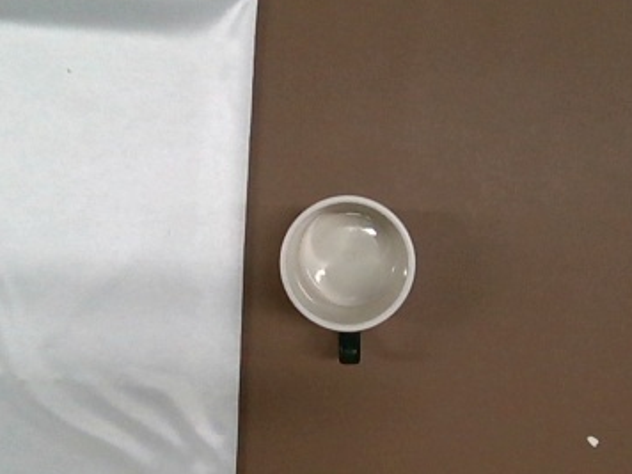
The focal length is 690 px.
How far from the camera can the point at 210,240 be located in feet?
1.88

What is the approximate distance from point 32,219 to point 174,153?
129mm

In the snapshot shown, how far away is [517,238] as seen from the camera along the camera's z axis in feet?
1.82

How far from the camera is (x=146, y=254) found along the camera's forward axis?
577 millimetres

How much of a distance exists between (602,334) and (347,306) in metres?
0.21

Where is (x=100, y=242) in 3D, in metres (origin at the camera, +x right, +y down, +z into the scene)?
(-0.176, 0.005, 0.579)

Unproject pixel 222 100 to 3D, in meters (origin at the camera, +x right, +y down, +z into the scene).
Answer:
(-0.074, -0.108, 0.569)

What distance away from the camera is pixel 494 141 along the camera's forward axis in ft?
1.82

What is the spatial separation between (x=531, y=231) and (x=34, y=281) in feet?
1.35

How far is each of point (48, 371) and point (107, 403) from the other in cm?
5.6

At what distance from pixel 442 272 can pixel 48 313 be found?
1.078 ft

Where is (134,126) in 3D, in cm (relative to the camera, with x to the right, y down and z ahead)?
(-14.5, -8.7, 57.4)

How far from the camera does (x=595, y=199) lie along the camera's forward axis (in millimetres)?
549

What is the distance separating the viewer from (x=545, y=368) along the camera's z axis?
556mm

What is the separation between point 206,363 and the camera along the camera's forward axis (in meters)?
0.57

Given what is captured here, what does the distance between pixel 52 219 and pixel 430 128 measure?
1.039ft

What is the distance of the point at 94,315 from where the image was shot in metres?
0.58

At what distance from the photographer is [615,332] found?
21.69 inches
